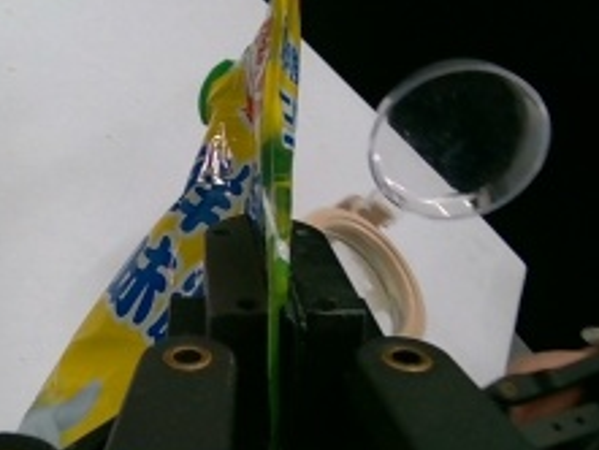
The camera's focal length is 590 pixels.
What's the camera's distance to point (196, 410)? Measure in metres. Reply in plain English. Seen from the camera, point (196, 410) lies at a depth of 0.064 m.
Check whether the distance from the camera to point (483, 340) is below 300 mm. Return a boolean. False
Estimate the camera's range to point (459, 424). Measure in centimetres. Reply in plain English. Point (459, 424) is at a depth of 6.5 cm.
